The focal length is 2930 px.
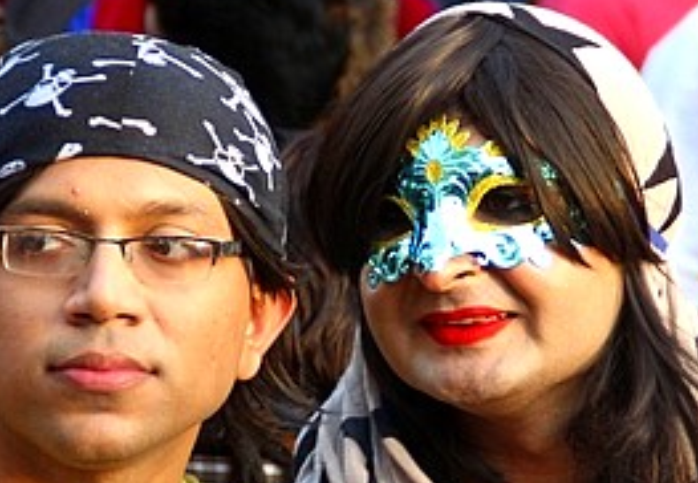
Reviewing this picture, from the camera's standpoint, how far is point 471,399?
11.0 feet

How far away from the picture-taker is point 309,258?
12.4 ft

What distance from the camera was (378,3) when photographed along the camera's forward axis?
5291 millimetres

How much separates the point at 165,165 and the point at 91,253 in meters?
0.12

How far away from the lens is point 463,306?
335 cm

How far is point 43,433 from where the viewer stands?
9.91 ft

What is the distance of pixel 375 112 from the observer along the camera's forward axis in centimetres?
343

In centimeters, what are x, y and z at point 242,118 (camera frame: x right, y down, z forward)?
(-11, -13, 316)

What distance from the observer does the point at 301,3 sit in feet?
17.0

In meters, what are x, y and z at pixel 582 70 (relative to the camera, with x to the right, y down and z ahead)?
(0.27, -0.20, 3.43)

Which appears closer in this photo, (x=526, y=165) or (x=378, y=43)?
(x=526, y=165)

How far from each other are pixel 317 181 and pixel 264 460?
66 cm

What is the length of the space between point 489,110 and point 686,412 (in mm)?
431

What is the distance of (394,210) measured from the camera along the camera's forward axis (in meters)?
3.43

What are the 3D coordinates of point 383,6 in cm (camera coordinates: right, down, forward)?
(6, -42, 530)

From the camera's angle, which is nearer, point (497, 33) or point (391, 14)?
point (497, 33)

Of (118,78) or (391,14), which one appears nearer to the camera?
(118,78)

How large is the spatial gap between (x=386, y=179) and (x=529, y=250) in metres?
0.19

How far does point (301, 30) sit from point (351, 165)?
1718 mm

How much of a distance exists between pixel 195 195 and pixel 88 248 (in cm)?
13

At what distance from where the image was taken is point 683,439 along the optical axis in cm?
344
